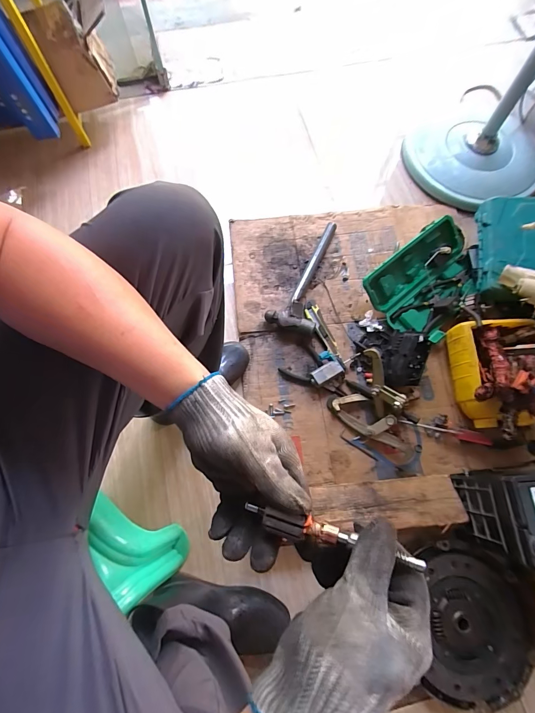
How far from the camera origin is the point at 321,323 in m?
0.783

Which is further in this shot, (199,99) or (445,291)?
(199,99)

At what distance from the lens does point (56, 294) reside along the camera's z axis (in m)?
0.266

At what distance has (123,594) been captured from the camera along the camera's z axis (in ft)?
1.537

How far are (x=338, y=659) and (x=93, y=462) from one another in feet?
0.996

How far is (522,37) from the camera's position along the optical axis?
1265 mm

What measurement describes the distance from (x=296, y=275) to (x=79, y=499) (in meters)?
0.661

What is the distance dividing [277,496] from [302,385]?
0.499 m

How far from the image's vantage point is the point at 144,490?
2.278 feet

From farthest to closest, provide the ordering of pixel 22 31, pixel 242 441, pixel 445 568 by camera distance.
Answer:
pixel 22 31, pixel 445 568, pixel 242 441

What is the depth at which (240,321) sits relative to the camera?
796 mm

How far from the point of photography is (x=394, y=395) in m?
0.667

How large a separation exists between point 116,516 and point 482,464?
715 mm

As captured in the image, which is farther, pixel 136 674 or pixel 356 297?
pixel 356 297

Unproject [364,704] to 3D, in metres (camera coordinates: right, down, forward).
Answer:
(0.055, 0.197, 0.187)

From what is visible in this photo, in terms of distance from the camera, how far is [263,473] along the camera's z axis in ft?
0.845

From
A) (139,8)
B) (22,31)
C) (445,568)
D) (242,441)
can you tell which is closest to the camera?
(242,441)

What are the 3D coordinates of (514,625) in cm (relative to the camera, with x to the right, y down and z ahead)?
(43.6, 47.5, 58.5)

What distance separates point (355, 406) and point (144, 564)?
493mm

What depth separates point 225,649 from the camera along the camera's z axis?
0.453m

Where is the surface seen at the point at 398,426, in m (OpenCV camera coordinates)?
(0.284, 0.151, 0.716)

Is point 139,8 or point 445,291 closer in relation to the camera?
point 445,291

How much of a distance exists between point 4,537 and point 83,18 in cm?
114.6
